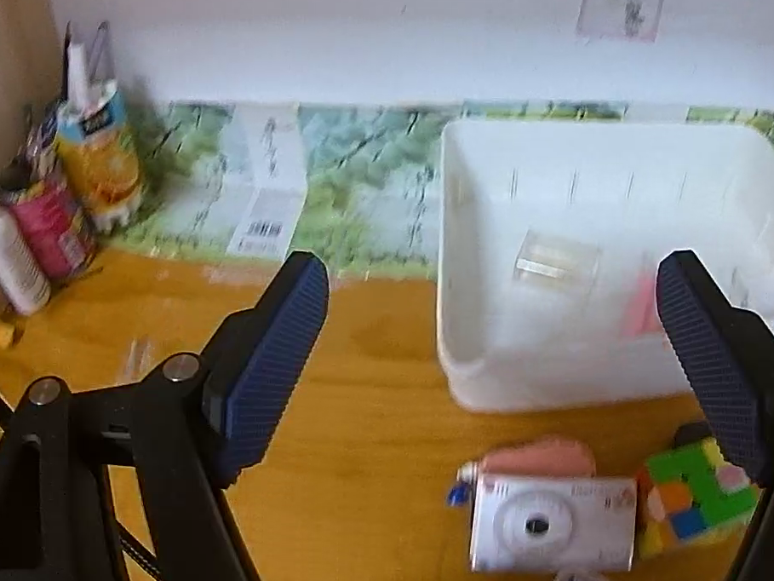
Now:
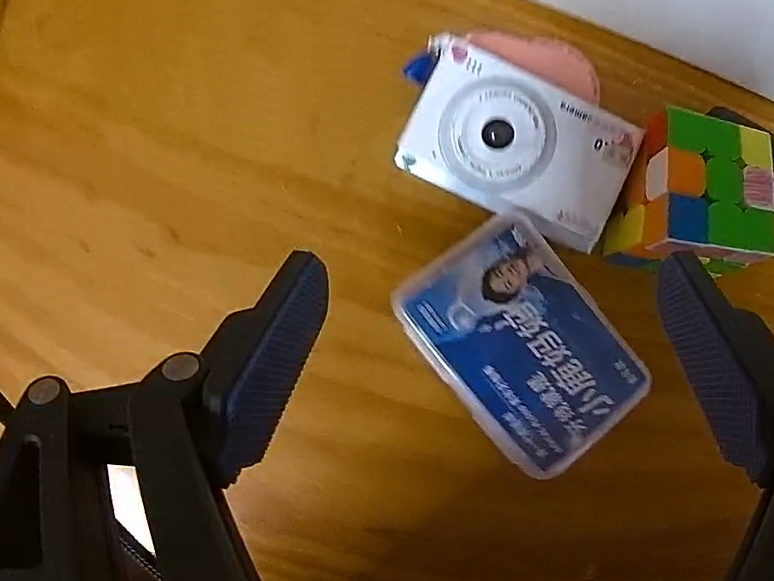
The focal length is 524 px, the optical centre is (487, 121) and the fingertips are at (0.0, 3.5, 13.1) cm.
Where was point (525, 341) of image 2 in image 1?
out of view
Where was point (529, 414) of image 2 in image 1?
out of view
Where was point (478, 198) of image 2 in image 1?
[541, 567]
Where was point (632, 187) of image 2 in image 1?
[642, 514]
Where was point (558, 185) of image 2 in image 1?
[591, 538]
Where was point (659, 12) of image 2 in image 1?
[613, 384]
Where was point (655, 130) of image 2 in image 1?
[642, 477]
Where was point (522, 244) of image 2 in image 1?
out of view
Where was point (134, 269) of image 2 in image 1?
out of view
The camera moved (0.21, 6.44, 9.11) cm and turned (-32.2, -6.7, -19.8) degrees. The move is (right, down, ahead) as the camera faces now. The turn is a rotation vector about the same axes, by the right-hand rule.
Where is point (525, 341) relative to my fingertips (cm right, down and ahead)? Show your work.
Match in image 1: out of view, so can't triangulate
Estimated depth ~ 16.5 cm
Right of the camera ~ 1.3 cm
Down from the camera ~ 7.4 cm
From the fingertips = (right, down, depth) - fingertips = (1.3, 7.4, 16.5) - (0.0, 3.5, 13.1) = (1.3, 3.9, 3.4) cm
Would closing now pinch that exact spot? no
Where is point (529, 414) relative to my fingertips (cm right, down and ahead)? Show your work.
Match in image 1: out of view, so can't triangulate
Estimated depth ~ 15.5 cm
Right of the camera ~ 1.4 cm
Down from the camera ~ 9.8 cm
From the fingertips = (right, down, depth) - fingertips = (1.4, 9.8, 15.5) - (0.0, 3.5, 13.1) = (1.4, 6.3, 2.4) cm
Would closing now pinch that exact spot? no
